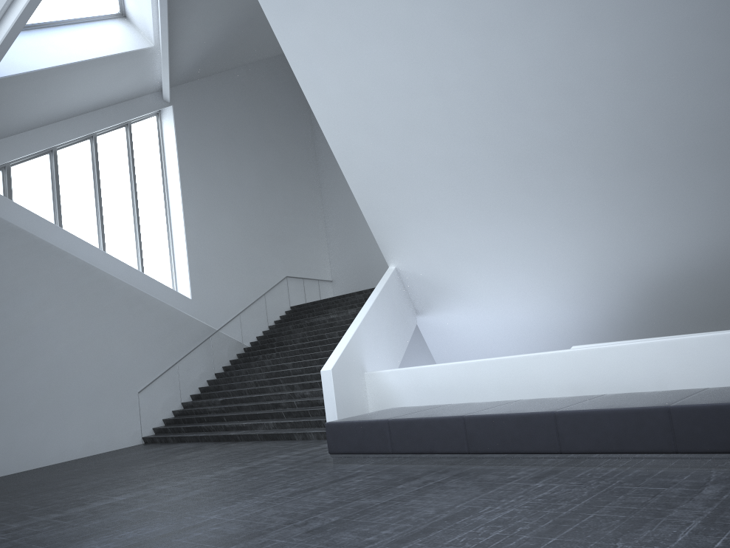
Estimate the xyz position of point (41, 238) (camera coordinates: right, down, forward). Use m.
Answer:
(-7.28, -0.81, 14.73)

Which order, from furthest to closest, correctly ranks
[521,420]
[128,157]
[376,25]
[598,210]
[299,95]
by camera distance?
[299,95] > [128,157] > [598,210] > [376,25] > [521,420]

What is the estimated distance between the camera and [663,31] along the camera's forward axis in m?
8.89

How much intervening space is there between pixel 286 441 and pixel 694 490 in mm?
8630

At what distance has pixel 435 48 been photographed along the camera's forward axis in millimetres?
11002

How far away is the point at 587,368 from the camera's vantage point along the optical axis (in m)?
10.5

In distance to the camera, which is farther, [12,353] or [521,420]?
[12,353]

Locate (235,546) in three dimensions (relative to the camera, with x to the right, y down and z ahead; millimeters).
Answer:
(-1046, 2208, 5287)

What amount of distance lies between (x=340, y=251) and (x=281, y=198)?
353 cm

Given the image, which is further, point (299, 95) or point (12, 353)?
point (299, 95)

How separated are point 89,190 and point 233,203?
5.33m

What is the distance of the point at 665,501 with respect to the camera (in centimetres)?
497

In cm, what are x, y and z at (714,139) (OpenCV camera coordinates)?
(524, -202, 984)

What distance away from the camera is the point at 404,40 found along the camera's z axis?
11202mm

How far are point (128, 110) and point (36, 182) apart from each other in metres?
3.52

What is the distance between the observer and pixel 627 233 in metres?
12.3

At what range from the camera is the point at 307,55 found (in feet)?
41.5

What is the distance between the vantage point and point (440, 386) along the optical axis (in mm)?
12417

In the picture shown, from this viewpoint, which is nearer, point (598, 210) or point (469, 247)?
point (598, 210)

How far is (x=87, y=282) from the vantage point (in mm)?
15650

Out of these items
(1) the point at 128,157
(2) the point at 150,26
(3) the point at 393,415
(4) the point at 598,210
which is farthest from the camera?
(1) the point at 128,157

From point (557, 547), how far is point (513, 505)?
124 centimetres

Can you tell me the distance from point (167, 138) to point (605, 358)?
14.5m
